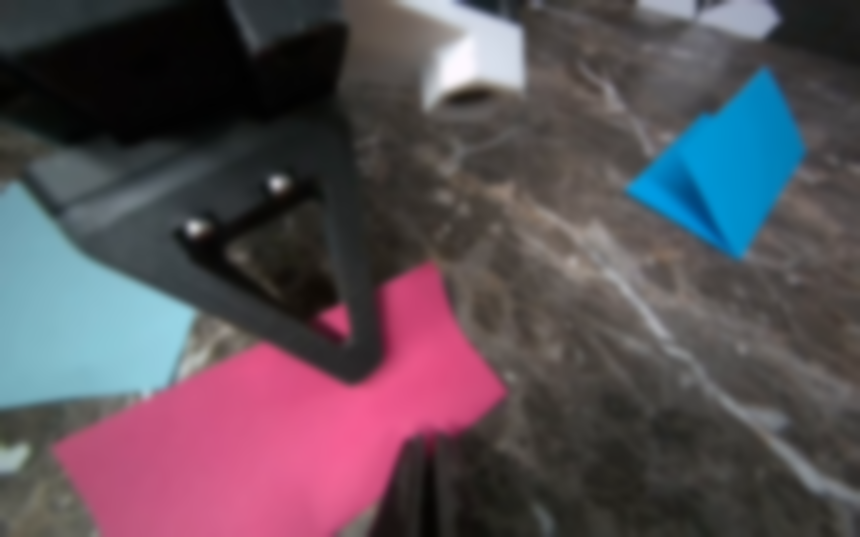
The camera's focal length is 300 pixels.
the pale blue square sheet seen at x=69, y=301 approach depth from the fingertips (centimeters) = 4.8
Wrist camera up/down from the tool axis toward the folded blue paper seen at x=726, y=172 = up
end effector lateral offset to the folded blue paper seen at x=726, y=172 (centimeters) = 14.9 to the right
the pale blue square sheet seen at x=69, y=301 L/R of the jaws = left
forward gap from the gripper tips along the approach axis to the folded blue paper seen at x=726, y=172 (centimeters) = 9.5
